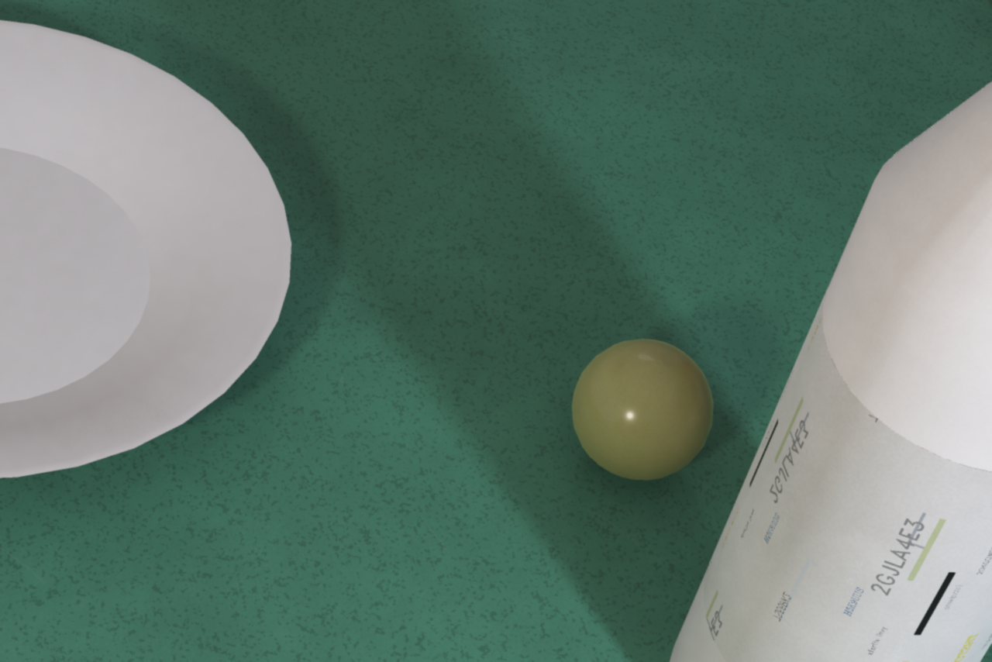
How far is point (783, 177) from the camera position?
0.789 m

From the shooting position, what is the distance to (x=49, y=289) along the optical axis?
2.231 feet

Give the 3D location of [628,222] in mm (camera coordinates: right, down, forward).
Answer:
(45, -37, 757)

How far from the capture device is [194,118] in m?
0.721

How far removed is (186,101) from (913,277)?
1.040 feet

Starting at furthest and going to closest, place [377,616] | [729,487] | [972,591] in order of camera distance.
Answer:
[729,487] → [377,616] → [972,591]

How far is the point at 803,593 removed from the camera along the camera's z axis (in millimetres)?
550

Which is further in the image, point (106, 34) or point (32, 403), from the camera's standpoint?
point (106, 34)

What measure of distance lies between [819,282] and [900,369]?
264mm

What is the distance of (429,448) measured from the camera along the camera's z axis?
671 mm

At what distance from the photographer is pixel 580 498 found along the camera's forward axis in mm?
669

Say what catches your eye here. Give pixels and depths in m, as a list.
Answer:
- ball (642, 409): 0.647 m

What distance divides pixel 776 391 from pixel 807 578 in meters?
0.175

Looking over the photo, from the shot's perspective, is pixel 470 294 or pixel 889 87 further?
pixel 889 87

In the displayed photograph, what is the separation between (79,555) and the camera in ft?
2.033

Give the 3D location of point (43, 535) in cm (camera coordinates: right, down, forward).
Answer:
(-12.8, 5.8, 62.2)

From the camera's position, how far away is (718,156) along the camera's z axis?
0.790 meters

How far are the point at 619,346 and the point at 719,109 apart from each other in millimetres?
174
